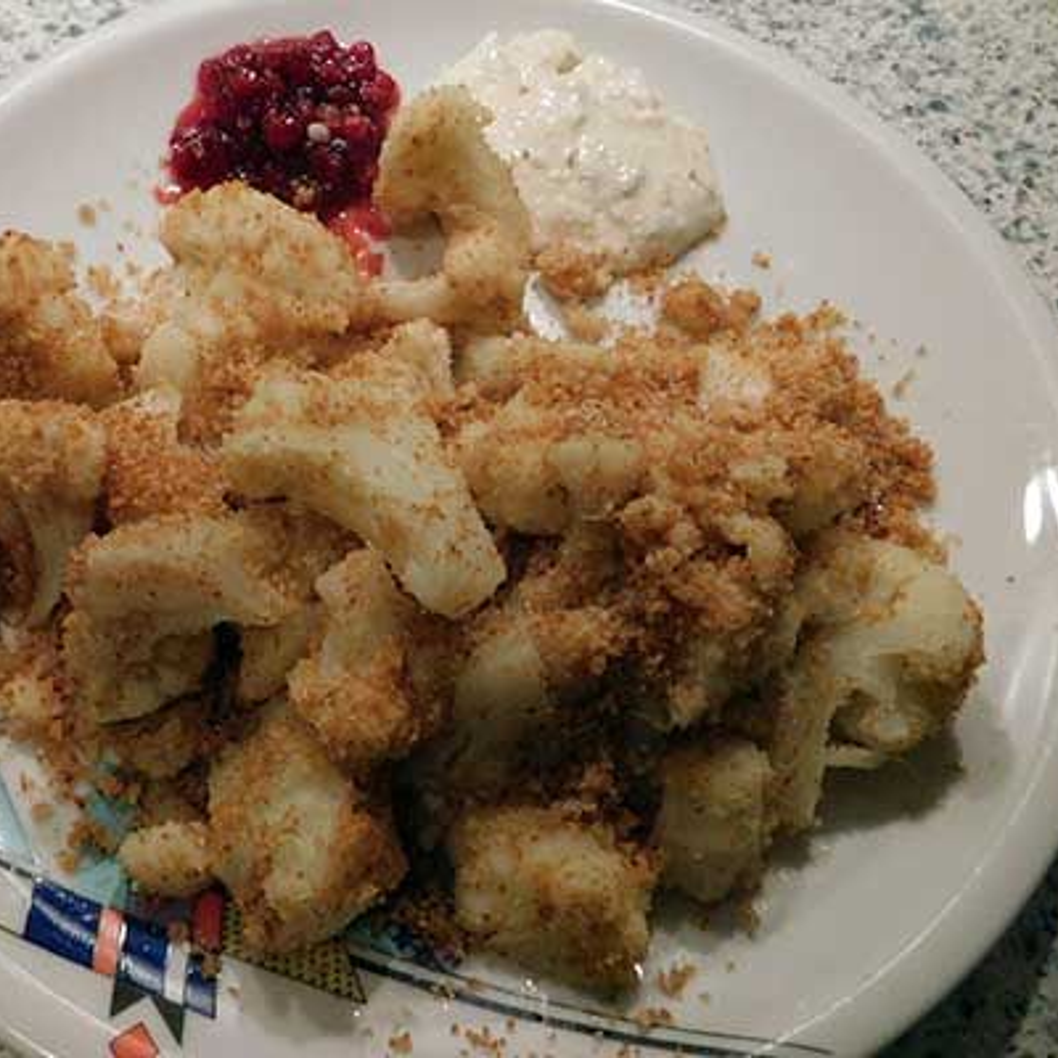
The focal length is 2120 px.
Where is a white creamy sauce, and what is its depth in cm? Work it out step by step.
Location: (593, 149)
Endpoints: (477, 46), (696, 242)
Apparent size = √((696 − 477)² + (242 − 46)²) = 294 px
Physical size ≈ 6.6 cm
Depth = focal length × physical size / apparent size = 2120 × 6.6 / 294 = 47.6 cm
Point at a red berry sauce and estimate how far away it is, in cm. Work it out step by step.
Location: (289, 122)
Endpoints: (173, 130), (390, 120)
Apparent size = √((390 − 173)² + (130 − 120)²) = 217 px
Physical size ≈ 4.9 cm
Depth = focal length × physical size / apparent size = 2120 × 4.9 / 217 = 47.9 cm
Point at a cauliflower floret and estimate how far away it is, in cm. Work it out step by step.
Location: (868, 662)
Endpoints: (784, 826), (924, 556)
Apparent size = √((924 − 784)² + (826 − 556)²) = 304 px
Physical size ≈ 5.4 cm
Depth = focal length × physical size / apparent size = 2120 × 5.4 / 304 = 37.7 cm
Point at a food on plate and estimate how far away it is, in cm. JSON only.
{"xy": [424, 551], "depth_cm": 35.7}
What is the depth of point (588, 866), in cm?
36.0
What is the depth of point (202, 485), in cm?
38.4
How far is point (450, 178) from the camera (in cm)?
44.6
